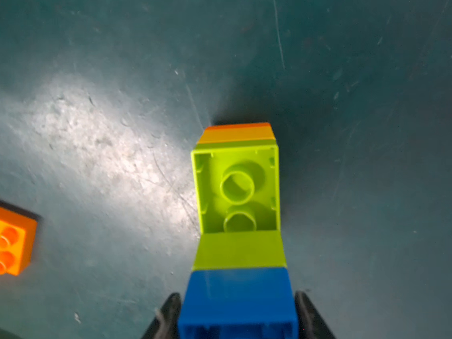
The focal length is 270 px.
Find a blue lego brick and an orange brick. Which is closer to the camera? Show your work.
Blue lego brick: pixel (238, 322), depth ≈ 6.8 cm
Orange brick: pixel (236, 133), depth ≈ 11.9 cm
Depths: 6.8 < 11.9
Answer: blue lego brick
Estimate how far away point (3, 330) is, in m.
0.188
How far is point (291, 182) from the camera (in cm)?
14.8
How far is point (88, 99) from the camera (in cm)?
14.1
